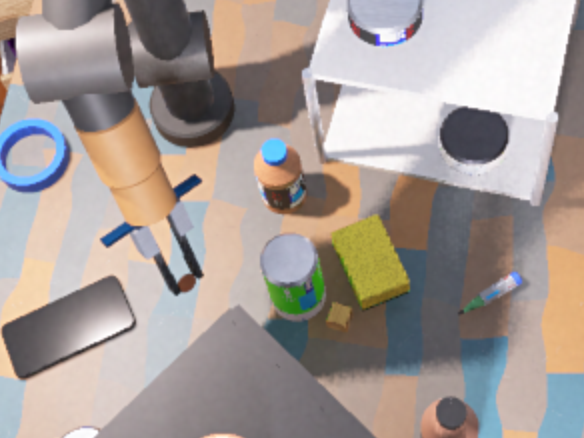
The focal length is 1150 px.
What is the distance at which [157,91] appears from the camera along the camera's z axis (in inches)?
59.36

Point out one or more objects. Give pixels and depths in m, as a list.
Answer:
- can (293,277): 1.287 m
- bottle (281,177): 1.372 m
- phone (67,327): 1.412 m

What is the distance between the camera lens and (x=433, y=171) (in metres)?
1.448

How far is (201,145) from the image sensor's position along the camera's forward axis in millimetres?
1499

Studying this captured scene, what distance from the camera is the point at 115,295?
1423 millimetres

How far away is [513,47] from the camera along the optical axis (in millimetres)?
1276

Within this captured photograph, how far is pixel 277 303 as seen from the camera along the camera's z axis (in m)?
1.354
